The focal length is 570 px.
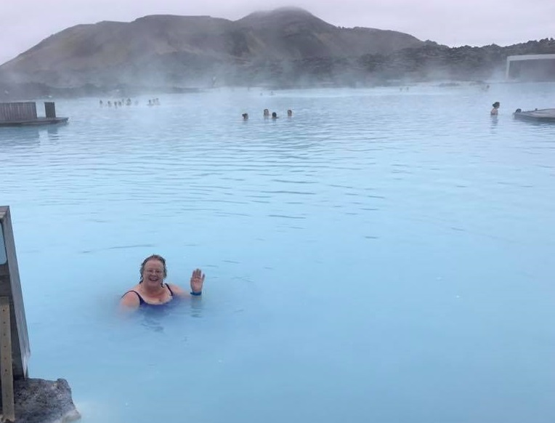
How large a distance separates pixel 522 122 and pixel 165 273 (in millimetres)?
19610

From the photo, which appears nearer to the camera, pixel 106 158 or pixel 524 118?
pixel 106 158

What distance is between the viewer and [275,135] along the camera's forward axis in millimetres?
19938

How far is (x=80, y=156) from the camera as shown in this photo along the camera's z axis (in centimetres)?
1603

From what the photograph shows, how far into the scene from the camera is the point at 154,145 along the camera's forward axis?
18.1 meters

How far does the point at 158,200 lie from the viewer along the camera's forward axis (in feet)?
34.3

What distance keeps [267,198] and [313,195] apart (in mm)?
852

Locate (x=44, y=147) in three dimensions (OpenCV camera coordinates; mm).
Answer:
(-7382, -2038, 18016)

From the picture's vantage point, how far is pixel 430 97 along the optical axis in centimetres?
4772

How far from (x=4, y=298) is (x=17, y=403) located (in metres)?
0.65

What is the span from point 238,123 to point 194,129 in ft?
8.91

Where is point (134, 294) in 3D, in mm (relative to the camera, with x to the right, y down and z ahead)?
(-1385, 807, 5512)

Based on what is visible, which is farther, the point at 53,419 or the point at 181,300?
the point at 181,300

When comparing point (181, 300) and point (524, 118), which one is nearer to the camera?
point (181, 300)

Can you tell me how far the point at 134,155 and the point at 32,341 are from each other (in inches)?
438

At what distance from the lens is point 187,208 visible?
9.89 m

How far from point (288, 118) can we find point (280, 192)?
650 inches

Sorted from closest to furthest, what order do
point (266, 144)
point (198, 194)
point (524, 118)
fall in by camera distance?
point (198, 194) → point (266, 144) → point (524, 118)

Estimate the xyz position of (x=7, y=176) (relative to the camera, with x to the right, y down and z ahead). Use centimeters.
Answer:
(-624, -80, 1313)

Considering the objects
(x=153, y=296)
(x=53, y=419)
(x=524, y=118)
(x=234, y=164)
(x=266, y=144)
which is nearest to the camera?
(x=53, y=419)

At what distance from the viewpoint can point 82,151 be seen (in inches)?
672

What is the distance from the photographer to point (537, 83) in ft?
250

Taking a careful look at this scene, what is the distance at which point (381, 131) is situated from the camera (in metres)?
20.2
